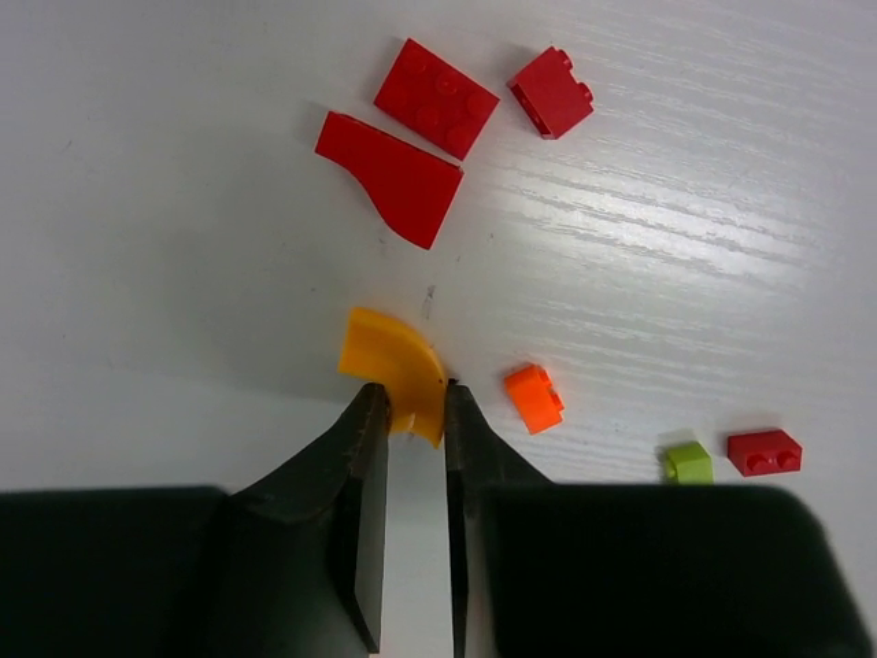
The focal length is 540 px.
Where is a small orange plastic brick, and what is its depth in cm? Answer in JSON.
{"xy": [528, 387], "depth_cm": 14.4}
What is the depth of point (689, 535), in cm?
3.2
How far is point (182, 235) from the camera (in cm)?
13.7
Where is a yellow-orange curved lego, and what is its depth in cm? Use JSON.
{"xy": [385, 352], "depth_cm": 14.3}
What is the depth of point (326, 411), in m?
0.153
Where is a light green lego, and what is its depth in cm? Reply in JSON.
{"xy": [687, 462], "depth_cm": 15.1}
